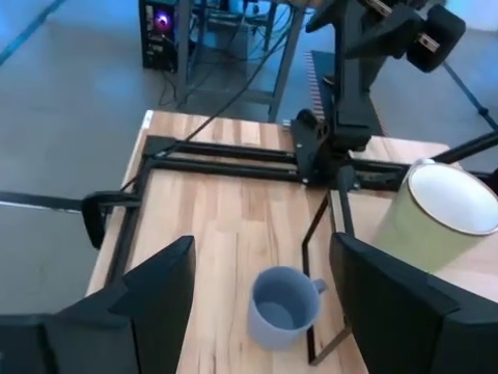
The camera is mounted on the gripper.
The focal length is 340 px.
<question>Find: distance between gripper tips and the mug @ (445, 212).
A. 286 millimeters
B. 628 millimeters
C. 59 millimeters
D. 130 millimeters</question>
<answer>A</answer>
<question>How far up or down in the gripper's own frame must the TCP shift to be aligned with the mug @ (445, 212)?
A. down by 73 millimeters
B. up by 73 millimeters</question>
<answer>A</answer>
